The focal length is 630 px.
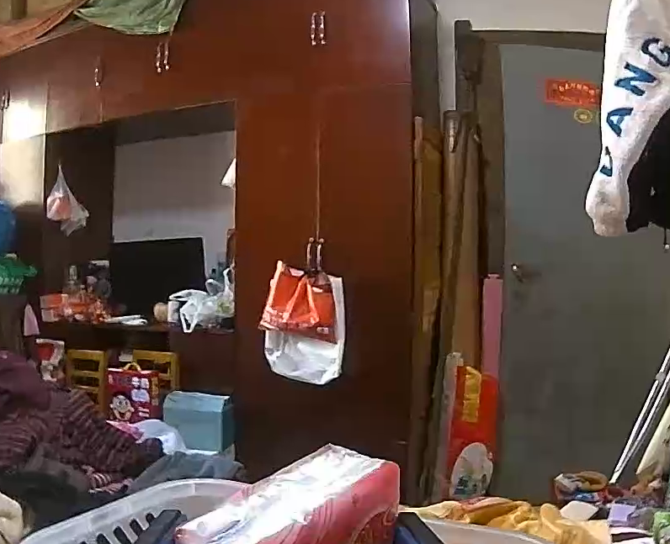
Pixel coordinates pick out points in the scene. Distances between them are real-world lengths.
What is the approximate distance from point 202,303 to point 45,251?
1022 millimetres

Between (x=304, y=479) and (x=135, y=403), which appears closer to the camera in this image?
(x=304, y=479)

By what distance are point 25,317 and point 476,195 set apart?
230.1 cm

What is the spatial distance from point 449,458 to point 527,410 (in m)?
0.399

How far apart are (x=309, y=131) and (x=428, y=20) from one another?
2.630ft

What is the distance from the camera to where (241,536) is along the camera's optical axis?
109 millimetres

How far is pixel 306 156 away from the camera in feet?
8.420

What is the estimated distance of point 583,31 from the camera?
104.30 inches

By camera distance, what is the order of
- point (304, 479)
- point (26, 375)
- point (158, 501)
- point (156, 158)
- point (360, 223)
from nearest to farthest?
point (304, 479), point (158, 501), point (26, 375), point (360, 223), point (156, 158)

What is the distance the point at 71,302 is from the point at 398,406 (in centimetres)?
177.2

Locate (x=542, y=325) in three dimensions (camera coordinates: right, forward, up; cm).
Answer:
(87.5, 254.3, -20.6)

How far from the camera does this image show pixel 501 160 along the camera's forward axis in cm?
264.5

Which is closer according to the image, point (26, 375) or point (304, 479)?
point (304, 479)

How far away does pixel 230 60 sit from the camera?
8.807 feet

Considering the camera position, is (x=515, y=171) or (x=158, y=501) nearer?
(x=158, y=501)

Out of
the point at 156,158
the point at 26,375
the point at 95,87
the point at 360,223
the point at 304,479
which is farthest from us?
the point at 156,158

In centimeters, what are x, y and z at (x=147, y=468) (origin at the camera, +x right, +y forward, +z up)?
(-49.0, 153.2, -50.7)

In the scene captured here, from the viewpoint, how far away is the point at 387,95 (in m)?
2.457

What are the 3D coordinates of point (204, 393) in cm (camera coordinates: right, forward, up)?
(-57.7, 269.1, -52.9)

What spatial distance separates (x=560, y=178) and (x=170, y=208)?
2019mm

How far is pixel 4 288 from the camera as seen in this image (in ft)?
9.495

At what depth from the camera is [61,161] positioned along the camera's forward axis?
316.9 cm

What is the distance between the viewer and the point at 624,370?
2.422m
